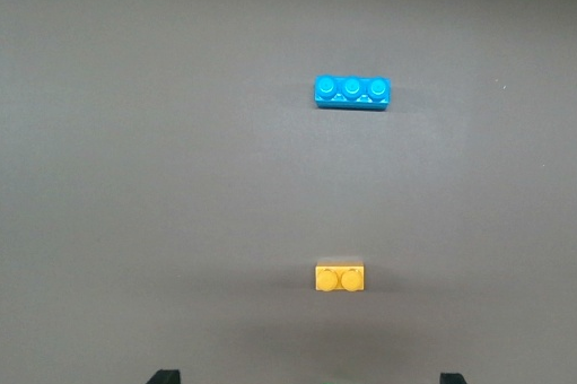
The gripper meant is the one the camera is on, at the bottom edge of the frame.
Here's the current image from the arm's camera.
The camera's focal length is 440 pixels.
[request] what move, relative to the hand itself, reaches the blue brick
No need to be exact. Reply in plain English.
[reply] 3 millimetres right, 182 millimetres up and 396 millimetres forward to reach the blue brick.
[request] How far ahead of the fingertips is the yellow block, measured along the gripper's pointing direction? No need to be exact. Tell me briefly.
[reply] It's 388 millimetres.
[request] Can you confirm the jaws are lined up with the yellow block to within 20 millimetres?
[reply] No.
